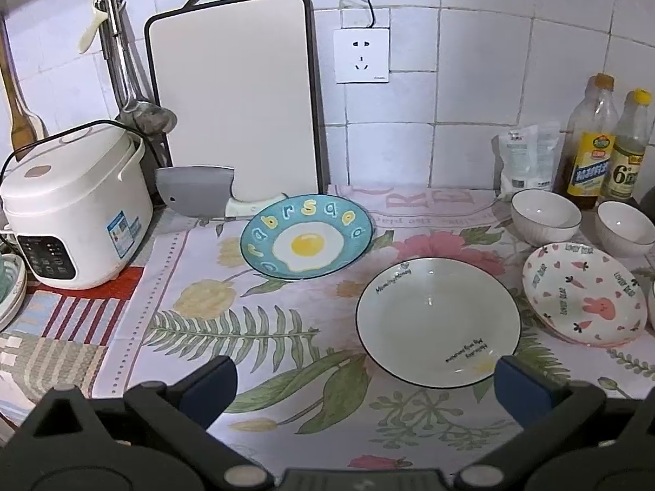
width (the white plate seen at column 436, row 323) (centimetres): 19.9
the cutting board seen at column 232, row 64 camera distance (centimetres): 54.2
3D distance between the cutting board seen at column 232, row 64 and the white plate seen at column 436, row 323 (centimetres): 47.9
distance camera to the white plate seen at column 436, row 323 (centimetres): 49.5
